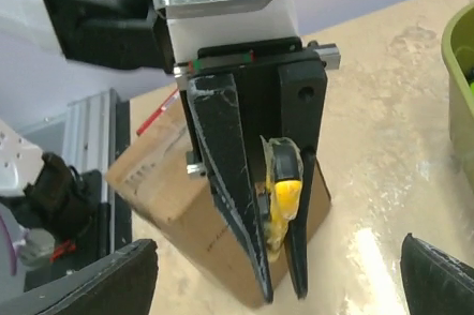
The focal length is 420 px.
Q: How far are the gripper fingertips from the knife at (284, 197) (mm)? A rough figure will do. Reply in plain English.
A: The straight-line distance between the gripper tips and the knife at (284, 197) is 18 millimeters.
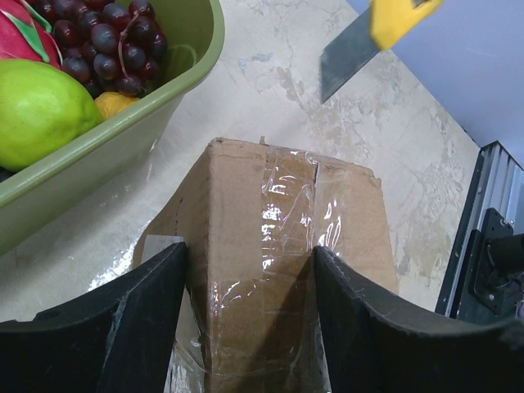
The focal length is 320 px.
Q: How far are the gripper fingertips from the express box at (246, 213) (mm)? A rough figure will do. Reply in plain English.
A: The straight-line distance between the gripper tips and the express box at (246, 213) is 26 millimeters.
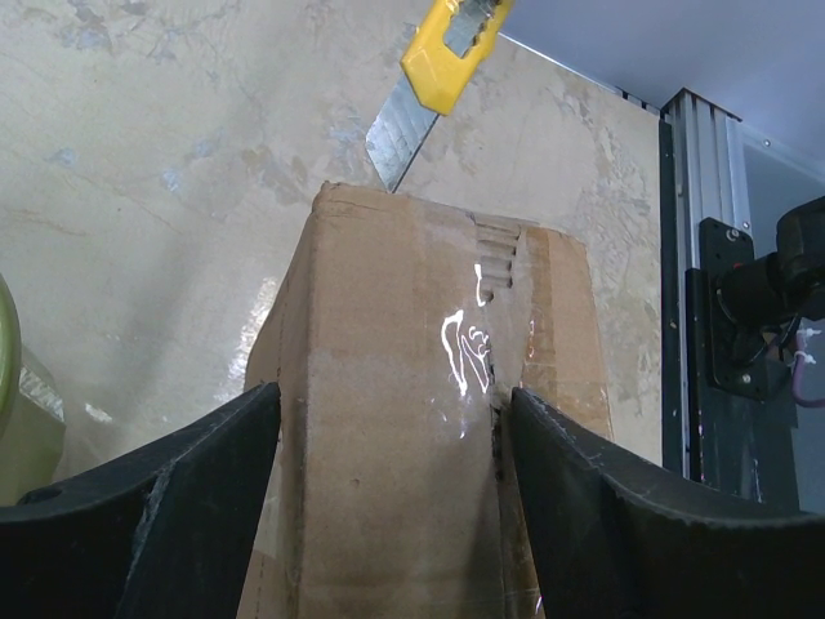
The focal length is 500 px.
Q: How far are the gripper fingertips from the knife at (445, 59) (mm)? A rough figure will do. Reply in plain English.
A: The straight-line distance between the gripper tips and the knife at (445, 59) is 105 millimeters.
